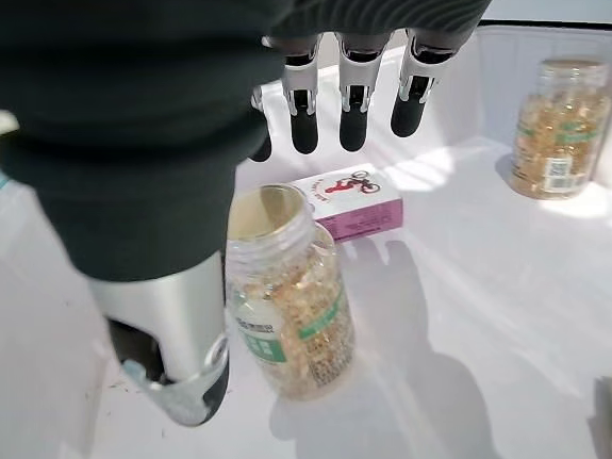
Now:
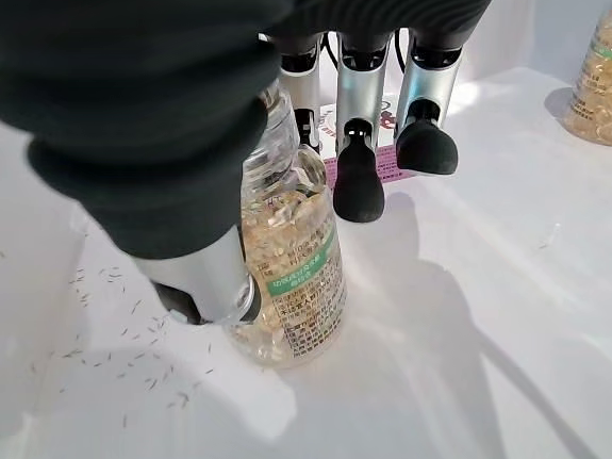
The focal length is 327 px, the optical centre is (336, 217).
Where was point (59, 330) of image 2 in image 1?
[104, 367]
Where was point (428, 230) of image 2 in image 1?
[400, 273]
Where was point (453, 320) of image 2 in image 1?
[417, 341]
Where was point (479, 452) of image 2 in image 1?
[433, 436]
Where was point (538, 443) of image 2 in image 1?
[477, 428]
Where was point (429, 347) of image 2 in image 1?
[398, 363]
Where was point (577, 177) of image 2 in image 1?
[517, 226]
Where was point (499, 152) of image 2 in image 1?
[457, 208]
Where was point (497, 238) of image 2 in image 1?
[453, 277]
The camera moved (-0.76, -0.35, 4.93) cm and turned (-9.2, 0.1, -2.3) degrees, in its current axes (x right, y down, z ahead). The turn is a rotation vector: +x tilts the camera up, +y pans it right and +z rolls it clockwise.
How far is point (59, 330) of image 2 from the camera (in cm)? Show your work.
In image 1: (104, 367)
Lens distortion: small
Corrected for the turn = (104, 367) rotated by (9.2, -0.1, 2.3) degrees = (111, 299)
Shift in x = 111 - 59 = 52 px
Pixels from centre = 111 - 336 = -225 px
Depth = (focal length * move right - pixels from centre * move ahead) / shift = (327 * (-0.76) - (-225) * 4.93) / 52 = (-248.52 - (-1109.25)) / 52 = 860.73 / 52 = 16.6 cm
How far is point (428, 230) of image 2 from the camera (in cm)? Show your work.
In image 1: (400, 273)
Lens distortion: small
Corrected for the turn = (400, 273) rotated by (9.2, -0.1, 2.3) degrees = (397, 222)
Shift in x = 397 - 428 = -31 px
Pixels from centre = 397 - 336 = 61 px
Depth = (focal length * move right - pixels from centre * move ahead) / shift = (327 * (-0.76) - 61 * 4.93) / (-31) = (-248.52 - 300.73) / (-31) = -549.25 / (-31) = 17.7 cm
